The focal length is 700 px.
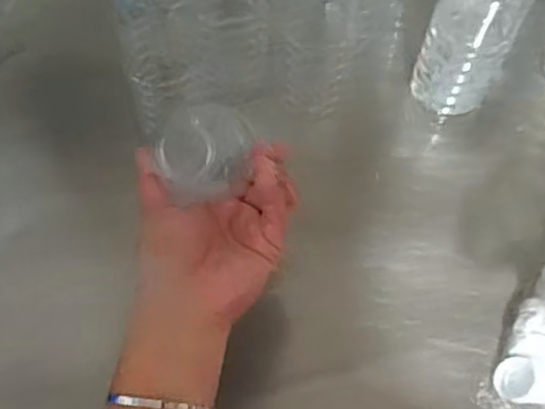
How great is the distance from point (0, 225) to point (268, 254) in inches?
11.20

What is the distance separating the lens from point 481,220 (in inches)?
22.43

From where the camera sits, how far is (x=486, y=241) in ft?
1.848

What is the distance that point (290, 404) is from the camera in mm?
613

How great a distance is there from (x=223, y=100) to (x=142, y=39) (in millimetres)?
86

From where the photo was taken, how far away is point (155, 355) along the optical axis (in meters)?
0.374

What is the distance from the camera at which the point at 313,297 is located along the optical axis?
0.617 metres

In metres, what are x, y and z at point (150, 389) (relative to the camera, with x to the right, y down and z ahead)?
(-0.065, 0.100, 0.368)

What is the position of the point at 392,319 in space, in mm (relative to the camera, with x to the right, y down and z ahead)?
(102, 99, 592)

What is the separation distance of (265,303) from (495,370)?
20.9 centimetres

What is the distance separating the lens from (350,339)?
0.607 m

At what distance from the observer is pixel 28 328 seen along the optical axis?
0.563m

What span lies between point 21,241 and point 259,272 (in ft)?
0.905

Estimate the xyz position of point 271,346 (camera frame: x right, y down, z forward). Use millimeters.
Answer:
(-1, 130, 623)

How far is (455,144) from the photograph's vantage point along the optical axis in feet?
2.050

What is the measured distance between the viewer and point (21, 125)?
2.023ft

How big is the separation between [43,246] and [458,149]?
0.371 m
